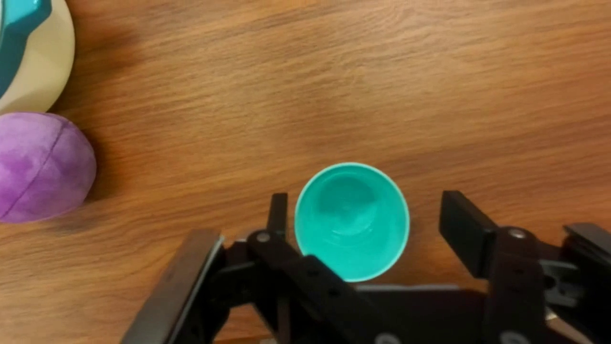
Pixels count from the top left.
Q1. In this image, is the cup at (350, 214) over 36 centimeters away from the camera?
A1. Nope

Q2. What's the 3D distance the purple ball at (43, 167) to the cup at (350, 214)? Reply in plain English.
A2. The distance is about 17.5 centimeters.

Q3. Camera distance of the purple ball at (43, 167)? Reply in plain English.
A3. About 19.1 centimeters from the camera.

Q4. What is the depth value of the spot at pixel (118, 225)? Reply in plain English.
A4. Close to 23.9 centimeters.

